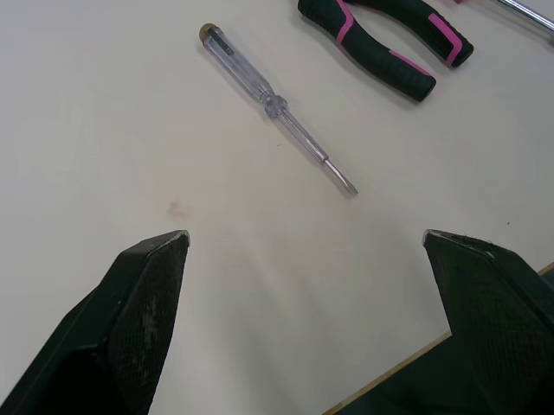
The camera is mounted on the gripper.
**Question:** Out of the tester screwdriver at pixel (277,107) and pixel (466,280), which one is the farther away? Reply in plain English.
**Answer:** Seen from the camera, of the tester screwdriver at pixel (277,107) and pixel (466,280) the further one is the tester screwdriver at pixel (277,107).

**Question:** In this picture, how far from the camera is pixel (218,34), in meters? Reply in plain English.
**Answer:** Pixel (218,34) lies at roughly 0.202 m from the camera.

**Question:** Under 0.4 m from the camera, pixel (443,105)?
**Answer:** Yes.

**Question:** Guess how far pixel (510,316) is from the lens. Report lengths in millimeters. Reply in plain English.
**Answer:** Pixel (510,316) sits 64 mm from the camera.

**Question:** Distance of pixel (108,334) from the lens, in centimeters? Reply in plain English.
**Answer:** Pixel (108,334) lies at roughly 5.6 cm from the camera.

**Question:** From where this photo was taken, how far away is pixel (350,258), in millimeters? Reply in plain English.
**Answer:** Pixel (350,258) appears at a camera distance of 174 mm.

